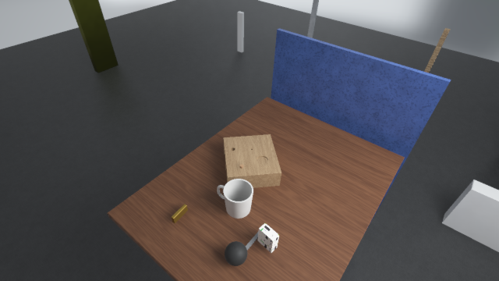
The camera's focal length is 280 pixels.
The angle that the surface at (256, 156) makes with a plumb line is 83°.
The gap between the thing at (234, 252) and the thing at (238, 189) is 10.2 centimetres.
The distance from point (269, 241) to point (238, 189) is 21.6 centimetres.
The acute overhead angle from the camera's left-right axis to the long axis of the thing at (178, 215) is 56°.
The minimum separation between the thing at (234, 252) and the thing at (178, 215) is 20.0 centimetres.
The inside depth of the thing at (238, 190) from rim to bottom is 9.4 centimetres.
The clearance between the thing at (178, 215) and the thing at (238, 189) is 10.9 centimetres.
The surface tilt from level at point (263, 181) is 90°.
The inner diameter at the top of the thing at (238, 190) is 8.8 centimetres.
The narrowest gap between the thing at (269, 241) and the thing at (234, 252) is 5.5 centimetres.
